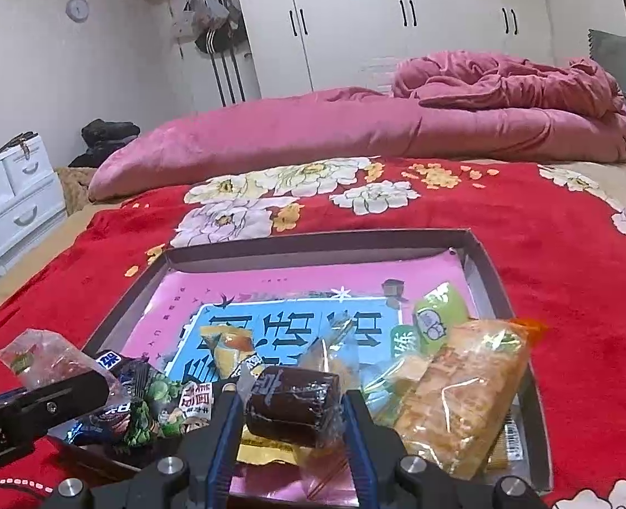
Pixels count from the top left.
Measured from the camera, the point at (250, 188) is 52.2 centimetres away.
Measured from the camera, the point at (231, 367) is 19.0 centimetres away.
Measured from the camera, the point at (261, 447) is 14.3 centimetres away.
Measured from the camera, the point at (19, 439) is 6.4 centimetres away.
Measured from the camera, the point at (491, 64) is 71.9 centimetres away.
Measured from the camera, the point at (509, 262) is 26.4 centimetres away.
